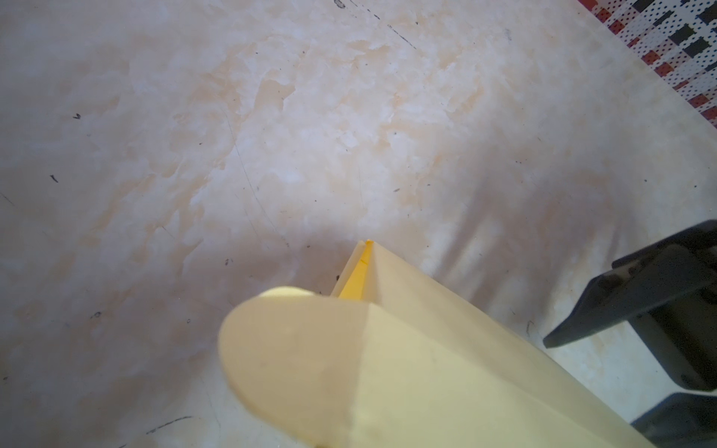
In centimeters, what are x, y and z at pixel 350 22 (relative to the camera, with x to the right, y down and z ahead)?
(-1.5, -20.7, 28.1)

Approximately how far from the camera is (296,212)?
0.675 feet

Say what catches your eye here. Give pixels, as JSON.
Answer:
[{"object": "box", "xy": [407, 369]}]

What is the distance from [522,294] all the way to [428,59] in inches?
10.06

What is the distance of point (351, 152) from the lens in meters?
0.23

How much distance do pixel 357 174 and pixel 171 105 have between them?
162mm

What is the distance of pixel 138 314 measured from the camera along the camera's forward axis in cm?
16.2

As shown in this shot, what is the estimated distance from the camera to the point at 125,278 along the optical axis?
0.17 metres

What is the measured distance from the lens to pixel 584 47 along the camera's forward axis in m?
0.38

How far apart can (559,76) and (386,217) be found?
12.96 inches

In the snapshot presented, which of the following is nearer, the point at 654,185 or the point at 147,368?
the point at 147,368

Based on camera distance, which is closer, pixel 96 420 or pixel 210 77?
pixel 96 420

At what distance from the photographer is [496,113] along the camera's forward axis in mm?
294

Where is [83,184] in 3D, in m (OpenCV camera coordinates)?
(-0.196, -0.024, 0.176)

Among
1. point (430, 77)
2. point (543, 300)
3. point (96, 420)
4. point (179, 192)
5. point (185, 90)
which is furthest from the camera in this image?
point (430, 77)

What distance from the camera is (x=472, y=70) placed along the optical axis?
306mm

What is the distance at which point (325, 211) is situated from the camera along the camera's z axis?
0.694ft

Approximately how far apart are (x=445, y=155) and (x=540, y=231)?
4.78 inches
